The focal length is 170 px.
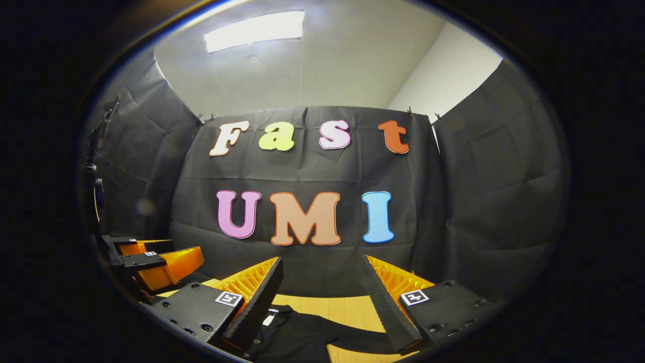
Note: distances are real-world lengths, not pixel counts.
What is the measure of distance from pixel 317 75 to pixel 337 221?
2.120m

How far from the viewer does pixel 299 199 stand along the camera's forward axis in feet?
2.746

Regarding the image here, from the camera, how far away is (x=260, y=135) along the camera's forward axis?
97.7 cm

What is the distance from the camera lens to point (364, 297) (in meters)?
0.704

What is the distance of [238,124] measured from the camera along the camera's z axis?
1.024m

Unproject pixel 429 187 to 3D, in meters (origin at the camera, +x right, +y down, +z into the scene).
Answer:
(0.661, -0.069, 0.843)

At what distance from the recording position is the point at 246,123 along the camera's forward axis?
1024mm

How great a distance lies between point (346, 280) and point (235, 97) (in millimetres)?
2875

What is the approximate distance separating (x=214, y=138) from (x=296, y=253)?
1088mm

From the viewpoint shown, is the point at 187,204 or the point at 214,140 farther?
the point at 214,140

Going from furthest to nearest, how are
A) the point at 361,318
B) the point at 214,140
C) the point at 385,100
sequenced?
the point at 385,100 > the point at 214,140 > the point at 361,318

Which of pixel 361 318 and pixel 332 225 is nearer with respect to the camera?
pixel 361 318

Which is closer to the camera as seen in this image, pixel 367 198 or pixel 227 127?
pixel 367 198

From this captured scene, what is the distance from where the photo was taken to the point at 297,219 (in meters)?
0.798

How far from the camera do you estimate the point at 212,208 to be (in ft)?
2.760

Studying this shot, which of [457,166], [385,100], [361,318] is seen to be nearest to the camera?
[361,318]

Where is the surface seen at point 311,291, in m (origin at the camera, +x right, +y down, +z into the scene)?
(-0.037, 0.532, 0.708)

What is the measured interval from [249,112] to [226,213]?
35.19 inches

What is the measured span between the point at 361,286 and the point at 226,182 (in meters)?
0.990

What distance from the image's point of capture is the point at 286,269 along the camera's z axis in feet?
2.436

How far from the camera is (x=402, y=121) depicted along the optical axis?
1.003 meters

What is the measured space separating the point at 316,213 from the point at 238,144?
72.6 centimetres

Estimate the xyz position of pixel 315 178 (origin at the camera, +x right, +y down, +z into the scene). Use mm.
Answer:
(-20, -116, 873)
